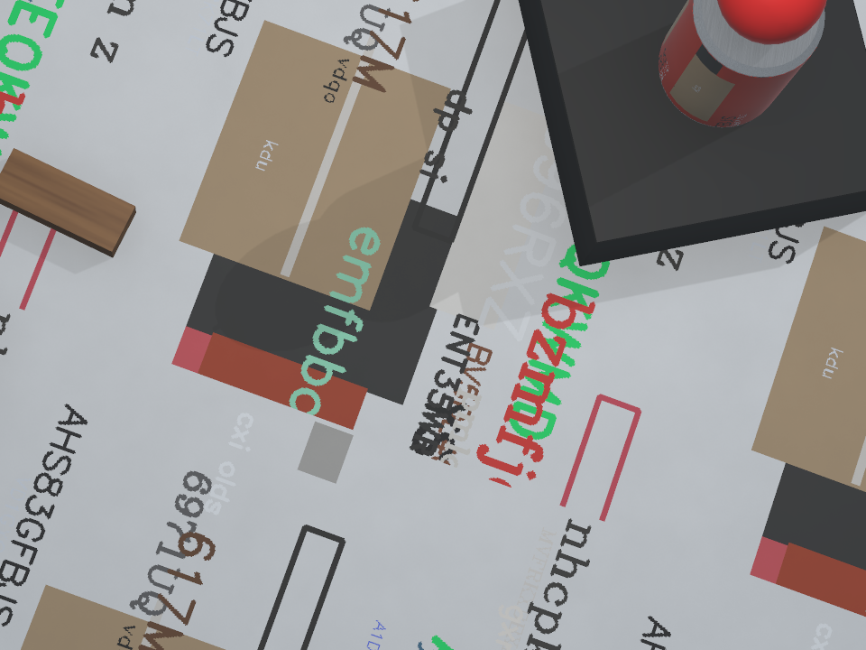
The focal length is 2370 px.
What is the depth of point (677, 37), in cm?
134.6
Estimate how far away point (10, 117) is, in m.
1.430
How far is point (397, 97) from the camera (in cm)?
145.5
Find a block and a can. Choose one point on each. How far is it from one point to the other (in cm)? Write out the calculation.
Block: at (64, 203), depth ≈ 140.6 cm
Can: at (726, 66), depth ≈ 130.0 cm
Gap across the image ≈ 38.5 cm
Depth gap = 140.6 - 130.0 = 10.6 cm
Total distance = √(gap across the image² + depth gap²) = √(38.5² + 10.6²) = 39.9 cm
